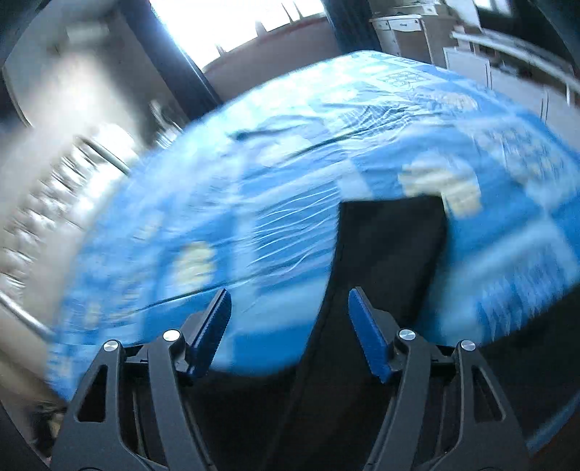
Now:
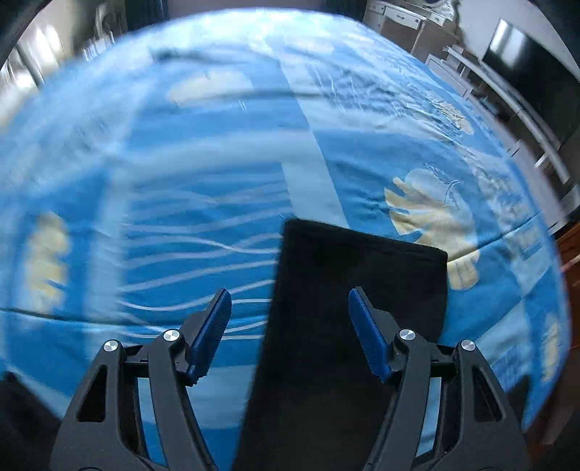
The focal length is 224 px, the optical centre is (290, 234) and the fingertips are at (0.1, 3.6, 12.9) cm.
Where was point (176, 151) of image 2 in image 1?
[275, 190]
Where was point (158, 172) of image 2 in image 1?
[268, 203]
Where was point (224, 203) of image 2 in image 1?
[307, 207]
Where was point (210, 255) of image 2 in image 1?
[303, 232]
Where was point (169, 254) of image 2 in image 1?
[280, 237]
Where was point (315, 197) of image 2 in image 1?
[356, 191]
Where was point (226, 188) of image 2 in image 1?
[307, 200]
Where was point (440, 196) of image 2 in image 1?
[441, 165]
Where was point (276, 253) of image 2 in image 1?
[337, 220]
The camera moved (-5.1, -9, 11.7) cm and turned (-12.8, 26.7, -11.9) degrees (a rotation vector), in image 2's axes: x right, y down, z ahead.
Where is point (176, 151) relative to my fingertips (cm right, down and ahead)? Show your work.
In image 1: (275, 190)
Lens distortion: too large to triangulate
Estimated depth: about 18.3 cm
Right of the camera: about -10.8 cm
Down from the camera: about -7.8 cm
From the fingertips = (right, down, depth) - fingertips = (-10.8, -7.8, 18.3) - (0.1, 3.6, 12.9) = (-10.9, -11.4, 5.4) cm
If I closed now, would that point be between the fingertips? no
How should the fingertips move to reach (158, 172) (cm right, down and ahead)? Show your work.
In image 1: (268, 203)
Lens distortion: too large to triangulate
Estimated depth: about 17.1 cm
Right of the camera: about -11.9 cm
Down from the camera: about -5.5 cm
From the fingertips = (right, down, depth) - fingertips = (-11.9, -5.5, 17.1) - (0.1, 3.6, 12.9) = (-12.0, -9.1, 4.2) cm
If I closed now, would that point be between the fingertips? no
